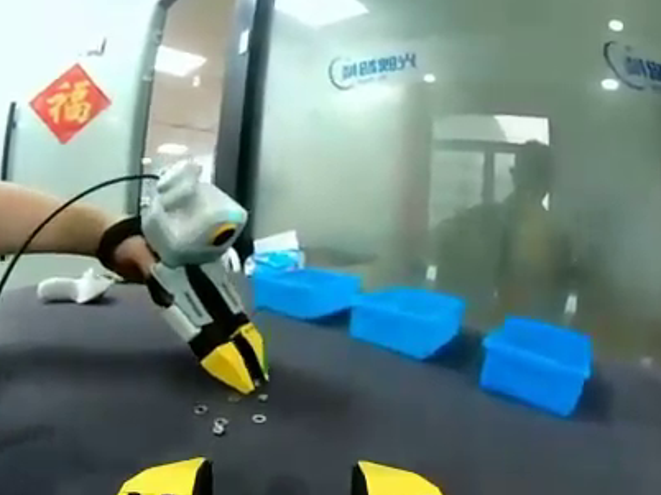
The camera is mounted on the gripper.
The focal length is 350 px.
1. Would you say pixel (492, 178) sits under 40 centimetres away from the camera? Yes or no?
No.
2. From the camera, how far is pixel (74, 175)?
138.6 centimetres.
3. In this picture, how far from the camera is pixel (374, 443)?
21.4 centimetres.
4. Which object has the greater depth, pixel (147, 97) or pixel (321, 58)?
Pixel (147, 97).
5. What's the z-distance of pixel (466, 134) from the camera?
62.4 centimetres.
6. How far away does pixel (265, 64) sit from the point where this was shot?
98.3 centimetres.
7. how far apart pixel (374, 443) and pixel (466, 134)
59.4 centimetres.
